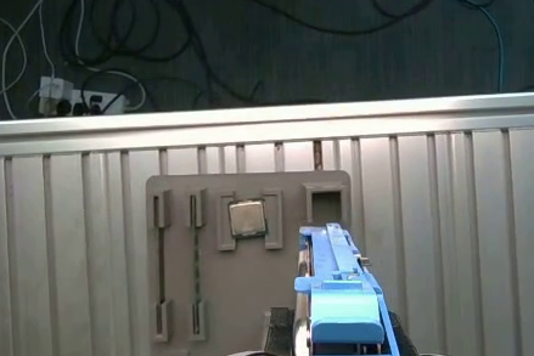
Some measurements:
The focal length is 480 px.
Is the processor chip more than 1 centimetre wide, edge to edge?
Yep.

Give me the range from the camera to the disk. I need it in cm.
11.5 centimetres.

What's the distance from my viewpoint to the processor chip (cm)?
47.7 centimetres.

